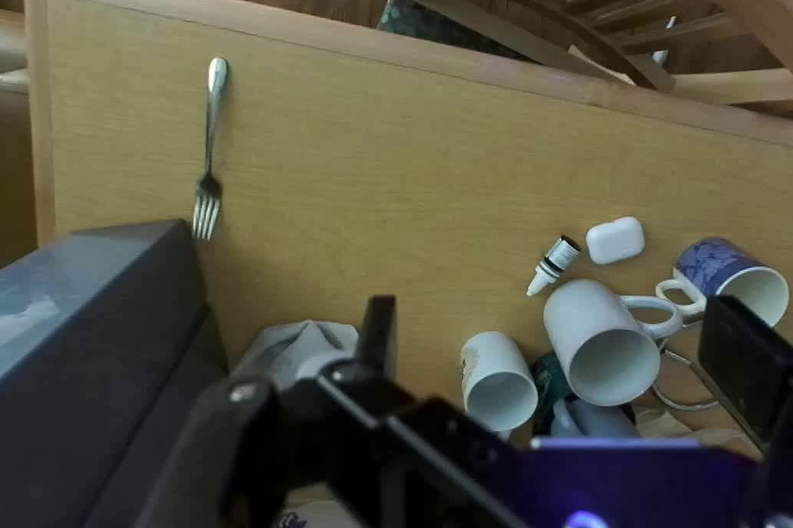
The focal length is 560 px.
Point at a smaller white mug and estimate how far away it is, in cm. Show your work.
Position in the image: (491, 359)
Edges: (471, 337), (516, 427)
Size in pixels = sqrt((516 - 471)^2 + (427 - 337)^2) = 101 px
True size: about 10.6 cm
Depth = focal length * true size / size in pixels = 560 * 10.6 / 101 = 58.8 cm
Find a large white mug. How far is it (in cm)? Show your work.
Position in the image: (587, 323)
Edges: (546, 329), (659, 359)
Size in pixels = sqrt((659 - 546)^2 + (359 - 329)^2) = 117 px
True size: about 10.9 cm
Depth = focal length * true size / size in pixels = 560 * 10.9 / 117 = 52.2 cm
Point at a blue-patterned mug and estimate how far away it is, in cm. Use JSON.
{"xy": [714, 265], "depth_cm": 55.8}
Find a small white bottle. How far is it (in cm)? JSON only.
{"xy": [558, 258], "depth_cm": 57.8}
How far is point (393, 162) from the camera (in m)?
0.542
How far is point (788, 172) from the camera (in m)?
0.591
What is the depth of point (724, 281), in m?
0.541
